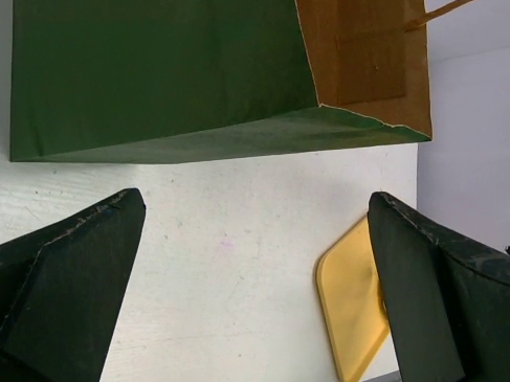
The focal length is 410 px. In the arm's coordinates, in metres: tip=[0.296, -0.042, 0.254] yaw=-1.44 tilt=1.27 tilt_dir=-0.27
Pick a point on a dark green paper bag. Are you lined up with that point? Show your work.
Dark green paper bag: pixel (151, 24)
Spot straight below the gripper: (3, 213)
Offset right in the image: about -0.014 m (measured parallel to the ground, though from here the point appears right of the landing spot)
Offset up in the image: about 0.080 m
Image right, in the arm's axes = (cos(yaw), sin(yaw)) = (cos(-1.44), sin(-1.44)) = (0.130, -0.991)
Image up, in the arm's axes = (-sin(yaw), cos(yaw)) = (0.991, 0.130)
Move = offset right * image right + offset up * image up = -0.014 * (0.130, -0.991) + 0.080 * (0.991, 0.130) = (0.077, 0.024) m
Goal = tip + move = (0.296, -0.042) + (0.077, 0.024) = (0.373, -0.018) m
Length of the move = sqrt(0.077^2 + 0.024^2) = 0.081 m
Lined up (within 0.02 m)? 0.081 >= 0.02, so no
